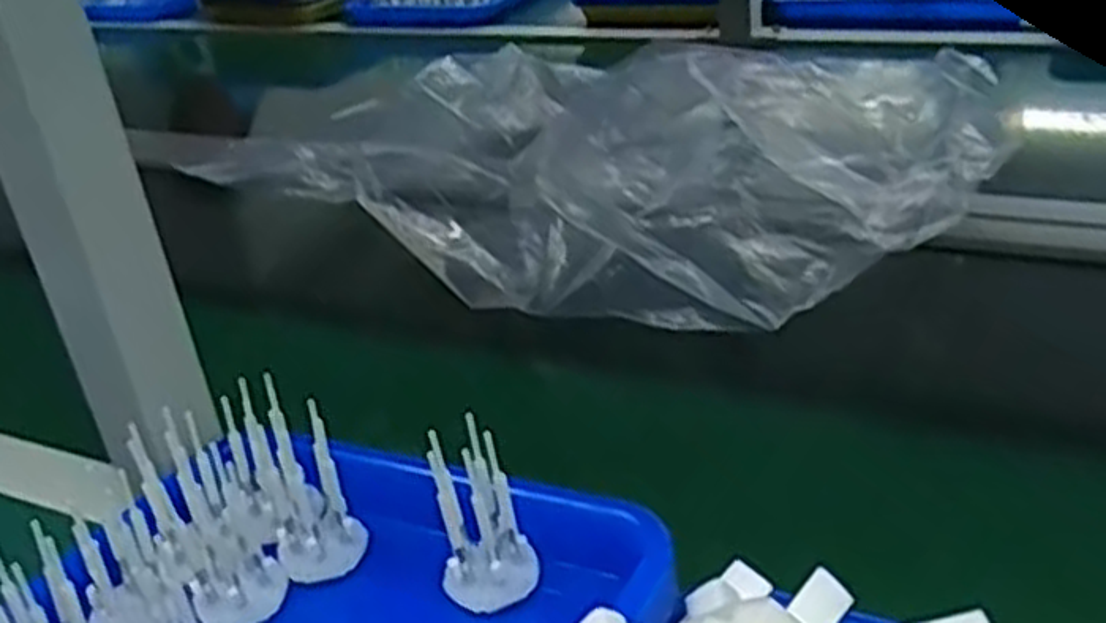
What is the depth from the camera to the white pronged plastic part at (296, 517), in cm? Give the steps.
Edges: (268, 372), (325, 582)
True span across the line of sight ≈ 9.6 cm
Span in pixels = √((325 - 268)² + (582 - 372)²) = 218 px
Focal length ≈ 1070 px
Distance = focal length · true span / span in pixels = 1070 · 9.6 / 218 = 47.1 cm
